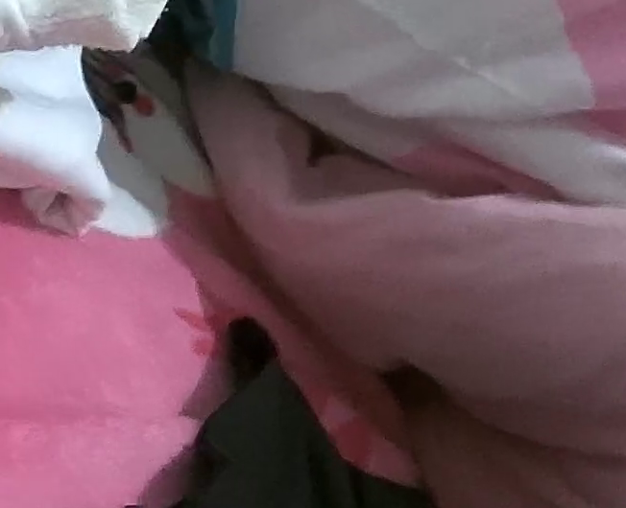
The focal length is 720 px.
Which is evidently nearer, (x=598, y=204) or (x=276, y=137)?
(x=598, y=204)

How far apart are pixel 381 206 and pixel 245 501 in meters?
0.123

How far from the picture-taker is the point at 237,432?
0.193 m

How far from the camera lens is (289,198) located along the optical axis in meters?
0.286

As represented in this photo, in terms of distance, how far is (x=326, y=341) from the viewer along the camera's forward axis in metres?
0.344

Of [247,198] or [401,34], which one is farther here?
[247,198]

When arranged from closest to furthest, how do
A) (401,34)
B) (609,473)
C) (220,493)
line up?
(220,493)
(401,34)
(609,473)

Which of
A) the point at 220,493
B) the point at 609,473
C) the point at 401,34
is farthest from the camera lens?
the point at 609,473

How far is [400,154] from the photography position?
26.9cm

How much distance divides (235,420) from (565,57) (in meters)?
0.162

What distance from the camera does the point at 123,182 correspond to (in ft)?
0.872

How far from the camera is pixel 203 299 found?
10.48 inches

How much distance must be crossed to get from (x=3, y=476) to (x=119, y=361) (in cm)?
6.7

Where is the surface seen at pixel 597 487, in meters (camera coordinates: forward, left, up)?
(0.293, -0.132, -0.098)

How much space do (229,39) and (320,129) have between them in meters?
0.058

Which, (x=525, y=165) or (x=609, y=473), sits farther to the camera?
(x=609, y=473)

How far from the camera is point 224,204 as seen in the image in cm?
31.5

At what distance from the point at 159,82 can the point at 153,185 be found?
0.220ft

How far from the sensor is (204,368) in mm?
235

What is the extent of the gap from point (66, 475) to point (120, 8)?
3.85 inches

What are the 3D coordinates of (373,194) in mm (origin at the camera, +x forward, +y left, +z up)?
(269, -23, 23)

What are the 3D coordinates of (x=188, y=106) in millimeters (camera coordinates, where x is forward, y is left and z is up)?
(335, 57, 71)

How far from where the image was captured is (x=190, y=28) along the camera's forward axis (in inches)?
12.95
